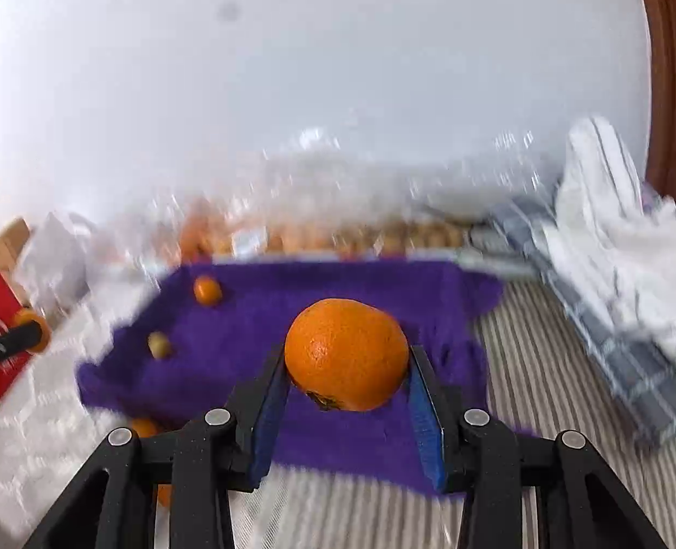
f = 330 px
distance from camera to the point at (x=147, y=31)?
0.363 m
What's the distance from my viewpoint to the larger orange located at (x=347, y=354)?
0.098 m
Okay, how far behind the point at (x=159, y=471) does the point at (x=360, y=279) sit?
0.282 m
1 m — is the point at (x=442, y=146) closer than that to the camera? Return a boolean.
true
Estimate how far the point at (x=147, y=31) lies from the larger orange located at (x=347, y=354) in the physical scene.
0.578 m
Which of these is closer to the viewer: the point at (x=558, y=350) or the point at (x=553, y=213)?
the point at (x=558, y=350)
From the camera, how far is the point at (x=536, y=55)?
0.313 m
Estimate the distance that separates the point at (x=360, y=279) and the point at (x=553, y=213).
0.230 m
